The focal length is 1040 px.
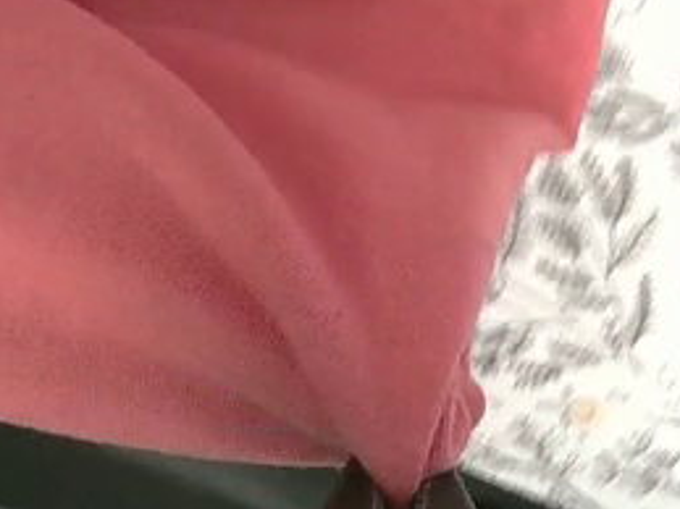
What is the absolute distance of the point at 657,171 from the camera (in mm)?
275

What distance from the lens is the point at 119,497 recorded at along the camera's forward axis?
0.393 metres

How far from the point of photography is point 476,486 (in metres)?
0.364

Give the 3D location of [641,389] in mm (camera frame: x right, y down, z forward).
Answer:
(97, 43, 322)

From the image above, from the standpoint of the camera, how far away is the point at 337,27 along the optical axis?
0.616ft

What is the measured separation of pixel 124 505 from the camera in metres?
0.396

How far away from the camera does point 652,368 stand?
0.316 m

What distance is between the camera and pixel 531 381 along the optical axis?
12.87 inches

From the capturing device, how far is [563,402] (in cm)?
33.0

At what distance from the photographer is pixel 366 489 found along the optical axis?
121 mm

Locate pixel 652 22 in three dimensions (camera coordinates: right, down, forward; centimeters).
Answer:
(7.6, -5.6, 25.1)
